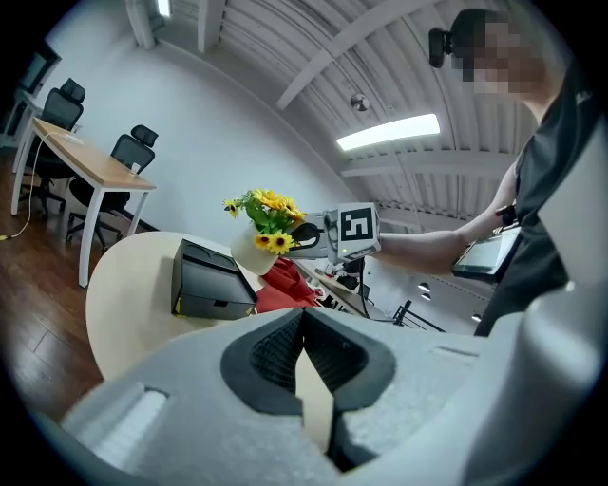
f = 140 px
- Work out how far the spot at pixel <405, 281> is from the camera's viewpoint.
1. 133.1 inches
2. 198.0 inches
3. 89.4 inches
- 2
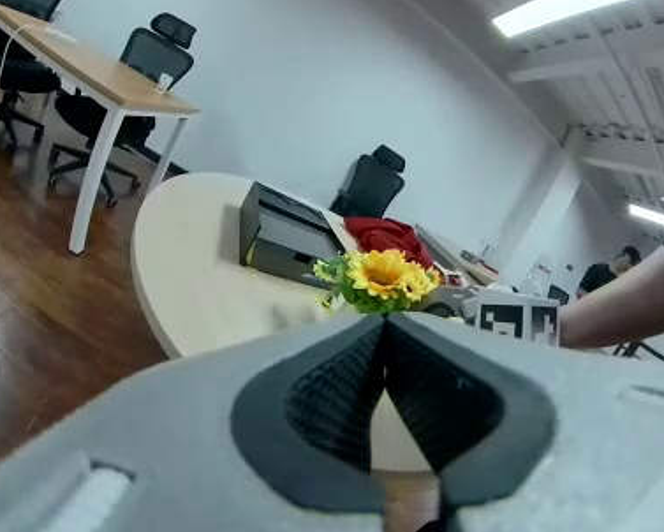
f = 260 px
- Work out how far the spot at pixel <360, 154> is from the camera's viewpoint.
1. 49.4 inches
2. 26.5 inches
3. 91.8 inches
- 3
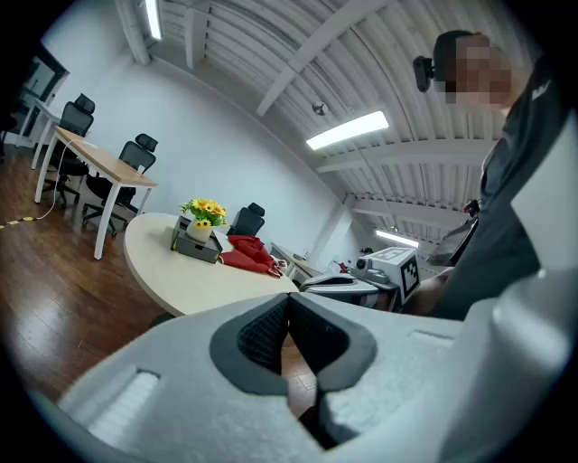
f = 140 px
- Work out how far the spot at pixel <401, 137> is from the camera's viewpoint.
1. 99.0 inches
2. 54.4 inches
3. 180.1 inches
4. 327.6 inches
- 2
